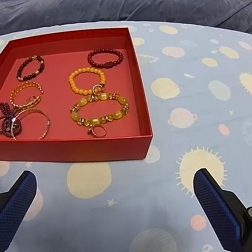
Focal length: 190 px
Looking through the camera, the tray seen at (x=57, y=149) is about 198 millimeters away.
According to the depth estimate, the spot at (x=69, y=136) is 247 millimeters from the camera.
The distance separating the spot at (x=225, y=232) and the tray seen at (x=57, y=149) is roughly 175 millimeters.
